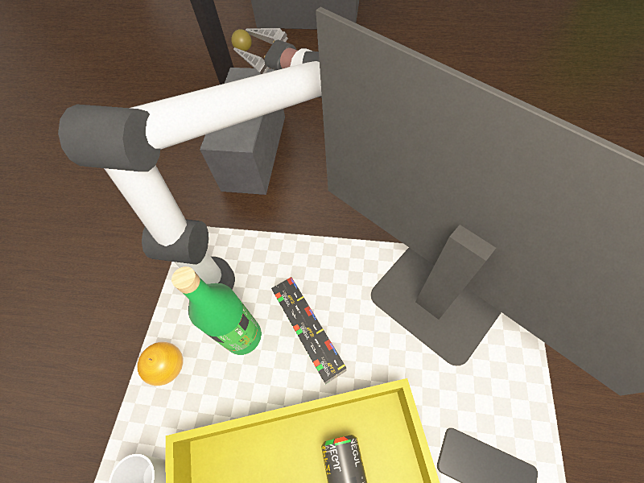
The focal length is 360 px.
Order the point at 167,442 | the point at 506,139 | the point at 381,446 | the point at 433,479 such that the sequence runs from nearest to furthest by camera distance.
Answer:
the point at 506,139, the point at 433,479, the point at 167,442, the point at 381,446

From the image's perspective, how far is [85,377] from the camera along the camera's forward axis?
4.589ft

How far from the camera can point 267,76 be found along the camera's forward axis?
544 millimetres

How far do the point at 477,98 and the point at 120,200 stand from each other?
6.069 ft

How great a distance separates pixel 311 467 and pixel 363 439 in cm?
9.9

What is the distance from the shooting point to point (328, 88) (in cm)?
49.0

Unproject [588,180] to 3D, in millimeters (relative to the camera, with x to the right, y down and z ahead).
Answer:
(239, -55, 326)

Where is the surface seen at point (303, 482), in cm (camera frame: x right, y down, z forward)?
(-3.1, 39.8, 59.8)

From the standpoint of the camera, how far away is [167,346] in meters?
0.662

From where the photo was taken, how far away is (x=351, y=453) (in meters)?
0.565

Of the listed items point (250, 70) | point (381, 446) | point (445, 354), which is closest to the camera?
point (381, 446)

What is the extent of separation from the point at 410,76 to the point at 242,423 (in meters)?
0.551

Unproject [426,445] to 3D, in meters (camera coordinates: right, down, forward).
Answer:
(0.159, 0.310, 0.551)

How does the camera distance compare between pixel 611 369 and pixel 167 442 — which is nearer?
pixel 611 369

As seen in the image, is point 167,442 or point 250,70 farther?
point 250,70

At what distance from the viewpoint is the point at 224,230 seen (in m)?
0.841

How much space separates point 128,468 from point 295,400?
28.2 cm

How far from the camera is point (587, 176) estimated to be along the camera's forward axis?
0.324 meters

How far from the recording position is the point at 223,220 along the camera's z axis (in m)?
1.703

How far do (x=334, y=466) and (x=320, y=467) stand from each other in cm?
6.3

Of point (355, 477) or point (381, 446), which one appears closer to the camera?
point (355, 477)

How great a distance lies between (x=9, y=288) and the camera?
1.598 metres

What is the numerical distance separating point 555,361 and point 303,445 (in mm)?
1142
